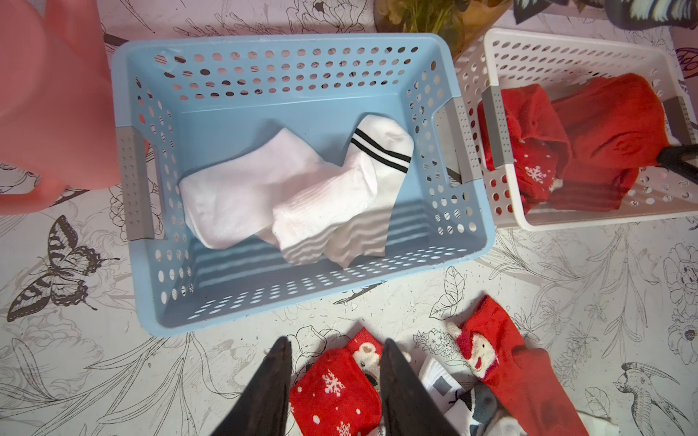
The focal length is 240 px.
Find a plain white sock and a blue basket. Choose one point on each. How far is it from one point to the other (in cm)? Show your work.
Plain white sock: at (231, 194), depth ≈ 25.1 cm
Blue basket: at (207, 96), depth ≈ 25.3 cm
Offset across the image ≈ 9.9 cm
Depth offset = 25.3 - 25.1 = 0.2 cm
Distance = sqrt(offset across the image^2 + depth offset^2) = sqrt(9.9^2 + 0.2^2) = 9.9 cm
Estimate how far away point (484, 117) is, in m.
0.270
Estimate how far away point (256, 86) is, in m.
0.256
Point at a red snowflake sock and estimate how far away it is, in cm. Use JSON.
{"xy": [335, 400], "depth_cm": 23.5}
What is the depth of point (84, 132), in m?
0.182
